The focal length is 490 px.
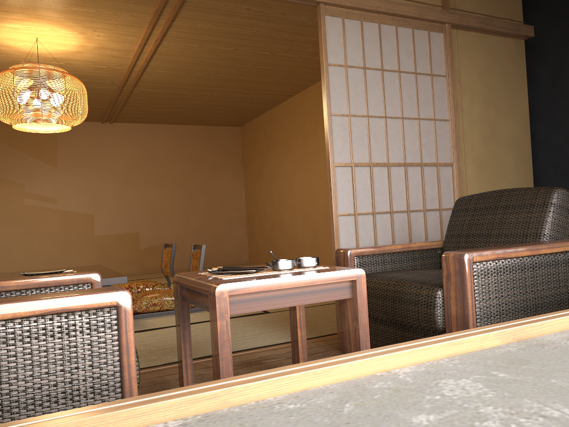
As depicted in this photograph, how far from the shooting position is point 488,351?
1.03 m

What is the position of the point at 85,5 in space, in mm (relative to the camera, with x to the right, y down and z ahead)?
(-1576, -1729, 3908)

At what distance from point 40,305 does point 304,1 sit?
233cm

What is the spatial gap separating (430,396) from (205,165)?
815 cm

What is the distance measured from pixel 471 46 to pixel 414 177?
118 cm

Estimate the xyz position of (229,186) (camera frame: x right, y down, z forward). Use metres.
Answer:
(-0.98, -0.66, 8.87)

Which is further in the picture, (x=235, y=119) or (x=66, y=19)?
(x=235, y=119)

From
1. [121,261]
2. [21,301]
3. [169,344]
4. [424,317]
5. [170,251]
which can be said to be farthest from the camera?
[121,261]

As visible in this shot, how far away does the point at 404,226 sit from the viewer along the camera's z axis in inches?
162

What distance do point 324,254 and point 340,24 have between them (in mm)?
3230

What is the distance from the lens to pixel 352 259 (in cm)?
241

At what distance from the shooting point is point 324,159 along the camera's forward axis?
6390mm

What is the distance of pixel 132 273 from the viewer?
808 cm

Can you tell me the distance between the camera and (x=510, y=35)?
3597 millimetres

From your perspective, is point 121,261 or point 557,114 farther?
point 121,261

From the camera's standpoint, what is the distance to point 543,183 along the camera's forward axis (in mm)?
3957

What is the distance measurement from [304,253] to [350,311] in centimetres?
531

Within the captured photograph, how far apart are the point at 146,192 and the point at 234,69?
3.30 m

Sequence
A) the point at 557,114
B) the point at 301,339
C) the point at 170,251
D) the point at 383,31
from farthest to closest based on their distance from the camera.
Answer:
the point at 170,251, the point at 383,31, the point at 557,114, the point at 301,339

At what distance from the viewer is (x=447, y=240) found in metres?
2.62

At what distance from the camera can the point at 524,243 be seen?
2.00 meters

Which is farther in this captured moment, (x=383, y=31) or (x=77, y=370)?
(x=383, y=31)

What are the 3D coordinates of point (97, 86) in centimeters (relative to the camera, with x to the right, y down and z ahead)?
(-229, -168, 604)
